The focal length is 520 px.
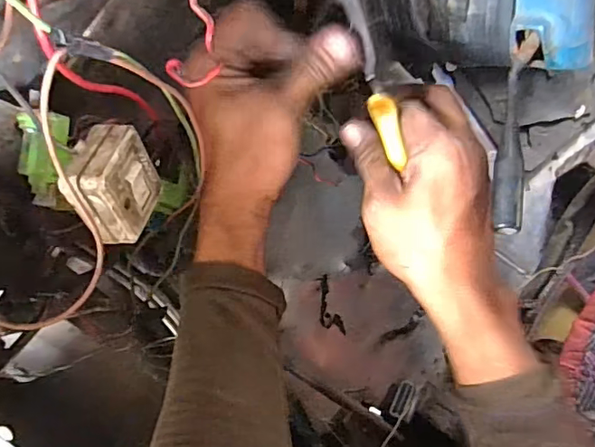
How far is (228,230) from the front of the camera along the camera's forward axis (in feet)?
1.020

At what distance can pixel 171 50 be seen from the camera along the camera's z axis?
0.369m

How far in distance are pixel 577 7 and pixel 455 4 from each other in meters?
0.073

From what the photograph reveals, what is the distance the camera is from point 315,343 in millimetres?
841

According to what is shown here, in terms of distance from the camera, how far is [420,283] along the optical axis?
29.8 centimetres

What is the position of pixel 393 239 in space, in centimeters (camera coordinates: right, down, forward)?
(5.6, 1.0, 29.9)

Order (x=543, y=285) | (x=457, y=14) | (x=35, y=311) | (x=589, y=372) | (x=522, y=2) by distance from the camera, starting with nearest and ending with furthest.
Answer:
(x=522, y=2) < (x=457, y=14) < (x=35, y=311) < (x=589, y=372) < (x=543, y=285)

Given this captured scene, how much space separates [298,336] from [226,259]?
0.559 meters

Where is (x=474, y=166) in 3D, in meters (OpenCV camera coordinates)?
(0.097, -0.030, 0.287)

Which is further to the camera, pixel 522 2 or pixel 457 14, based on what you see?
pixel 457 14

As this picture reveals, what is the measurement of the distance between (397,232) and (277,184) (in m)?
0.077

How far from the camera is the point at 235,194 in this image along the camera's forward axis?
0.311 m

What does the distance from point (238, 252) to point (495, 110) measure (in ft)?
2.365

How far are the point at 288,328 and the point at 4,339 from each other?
465 millimetres

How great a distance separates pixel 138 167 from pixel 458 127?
183 mm

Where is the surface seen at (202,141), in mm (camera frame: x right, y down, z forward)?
(-57, -48, 319)

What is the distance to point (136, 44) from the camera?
0.349 metres

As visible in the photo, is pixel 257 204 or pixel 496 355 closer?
pixel 496 355

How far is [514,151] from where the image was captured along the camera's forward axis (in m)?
0.296

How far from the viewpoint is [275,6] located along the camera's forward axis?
0.448 m

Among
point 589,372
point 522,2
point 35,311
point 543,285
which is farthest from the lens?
point 543,285

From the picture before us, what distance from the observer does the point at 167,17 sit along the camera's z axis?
0.356 meters
